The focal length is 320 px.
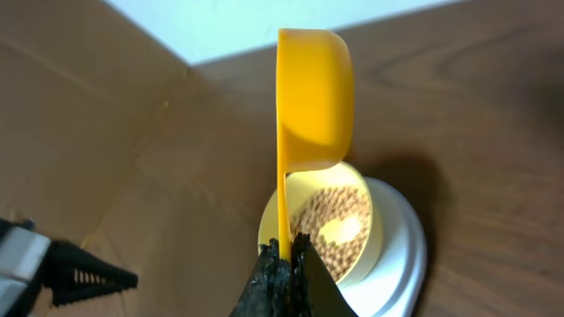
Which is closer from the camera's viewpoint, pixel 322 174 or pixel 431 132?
pixel 322 174

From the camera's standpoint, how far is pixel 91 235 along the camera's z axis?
862 millimetres

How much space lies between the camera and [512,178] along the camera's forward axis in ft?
0.85

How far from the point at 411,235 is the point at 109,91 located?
0.86 m

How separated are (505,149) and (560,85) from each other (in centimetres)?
7.0

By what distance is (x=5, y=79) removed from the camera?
709mm

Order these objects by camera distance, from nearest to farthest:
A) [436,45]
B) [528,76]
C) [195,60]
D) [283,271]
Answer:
[283,271] → [528,76] → [436,45] → [195,60]

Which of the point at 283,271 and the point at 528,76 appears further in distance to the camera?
the point at 528,76

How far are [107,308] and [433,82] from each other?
2.274ft

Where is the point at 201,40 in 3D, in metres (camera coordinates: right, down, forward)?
(-0.203, -0.298, 0.789)

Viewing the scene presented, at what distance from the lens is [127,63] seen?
0.87 metres

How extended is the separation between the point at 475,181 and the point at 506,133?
52mm

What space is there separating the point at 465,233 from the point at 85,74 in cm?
90.1

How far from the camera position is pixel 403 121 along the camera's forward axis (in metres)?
0.36

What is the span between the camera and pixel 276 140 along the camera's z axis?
50.4cm

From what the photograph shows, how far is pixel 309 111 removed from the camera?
117 mm

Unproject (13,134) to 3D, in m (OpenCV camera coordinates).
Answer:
(-0.637, -0.057, 0.733)

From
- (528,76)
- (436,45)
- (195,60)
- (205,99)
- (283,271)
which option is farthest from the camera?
(195,60)

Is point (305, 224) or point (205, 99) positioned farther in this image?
point (205, 99)

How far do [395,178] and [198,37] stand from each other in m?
0.64

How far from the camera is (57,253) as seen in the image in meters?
0.27

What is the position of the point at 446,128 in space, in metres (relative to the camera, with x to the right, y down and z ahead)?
(0.166, -0.031, 0.320)

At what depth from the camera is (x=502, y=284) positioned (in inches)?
9.16
